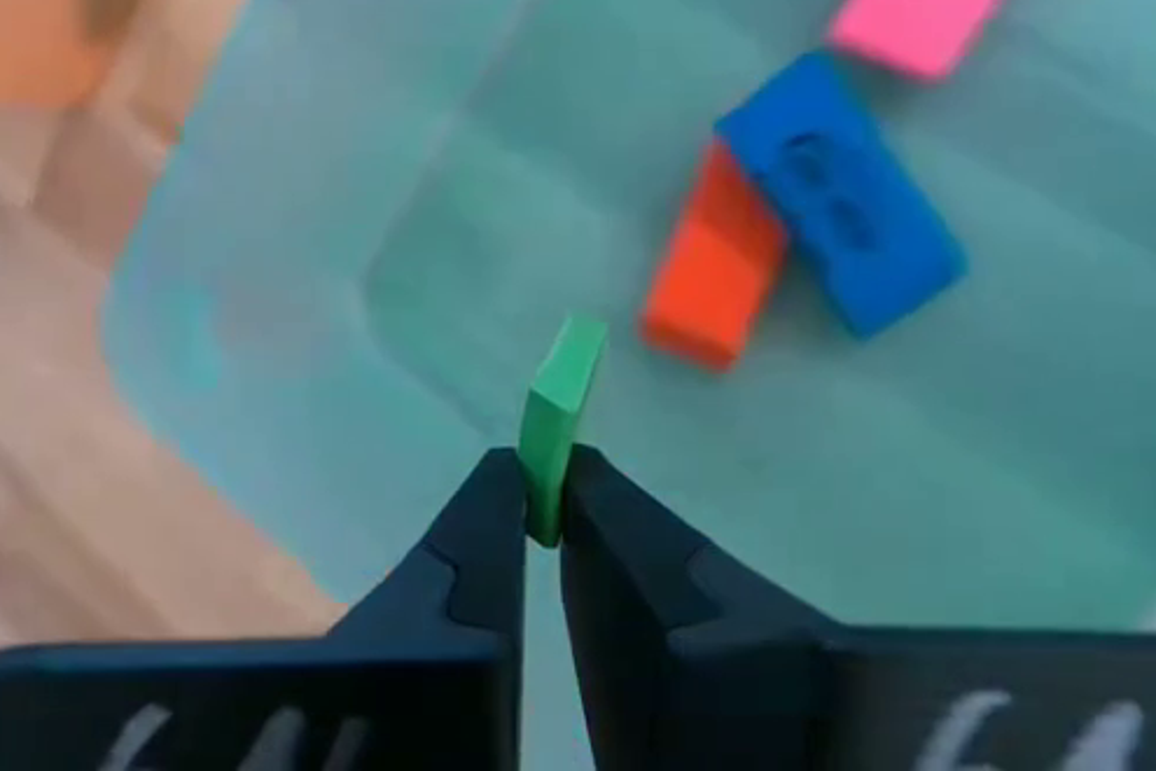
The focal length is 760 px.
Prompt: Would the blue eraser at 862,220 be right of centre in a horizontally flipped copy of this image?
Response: no

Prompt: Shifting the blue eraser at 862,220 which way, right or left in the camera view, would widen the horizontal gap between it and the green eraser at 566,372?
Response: right

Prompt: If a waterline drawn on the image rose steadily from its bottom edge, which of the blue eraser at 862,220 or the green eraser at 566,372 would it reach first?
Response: the green eraser

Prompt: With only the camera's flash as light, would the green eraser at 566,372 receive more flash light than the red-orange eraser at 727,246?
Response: yes

